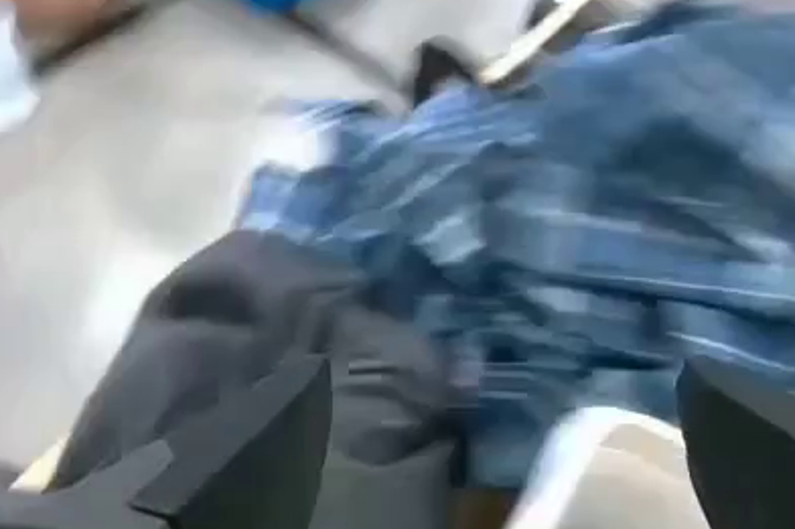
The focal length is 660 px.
is it lined up with the plaid shirt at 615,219 within 1.3in or not
Answer yes or no. no
how far do the fingers have to go forward to get to the plaid shirt approximately 8.5in
Side of the grey garment at 258,303 with respect to the end effector: left or right? left
